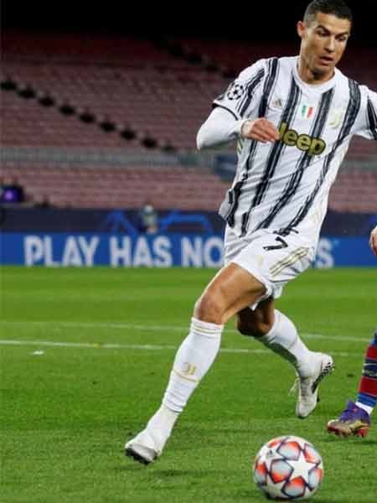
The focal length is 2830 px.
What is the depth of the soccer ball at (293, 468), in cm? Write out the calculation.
Opposite edges: (253, 468), (324, 468)
Real span ≈ 26.5 cm
Span in the image = 324 − 253 = 71 px
Distance = focal length × real span / span in the image = 2830 × 26.5 / 71 = 1056.3 cm
